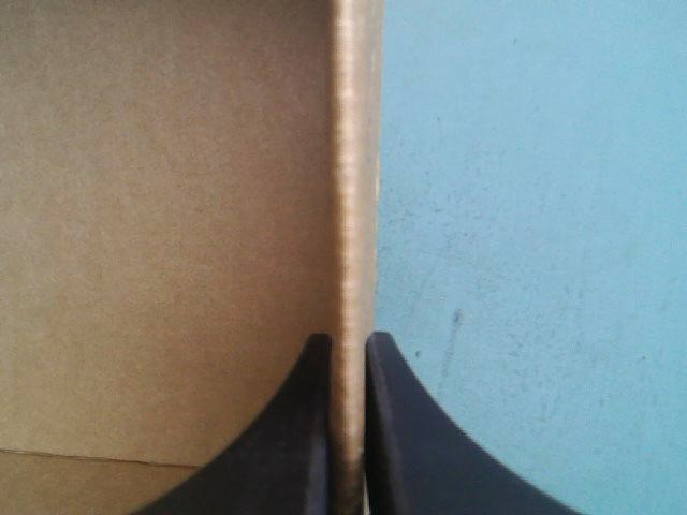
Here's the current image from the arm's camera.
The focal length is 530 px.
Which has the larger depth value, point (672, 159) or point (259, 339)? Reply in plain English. Ranking point (672, 159) and point (259, 339) by depth, the farther comes out as point (672, 159).
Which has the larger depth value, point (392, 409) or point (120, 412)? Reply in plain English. Ranking point (392, 409) and point (120, 412) by depth, the farther comes out as point (120, 412).
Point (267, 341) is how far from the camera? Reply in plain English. Measured from the camera, point (267, 341) is 6.7 inches away.
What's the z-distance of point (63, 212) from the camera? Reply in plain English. Looking through the camera, point (63, 212) is about 6.8 inches away.
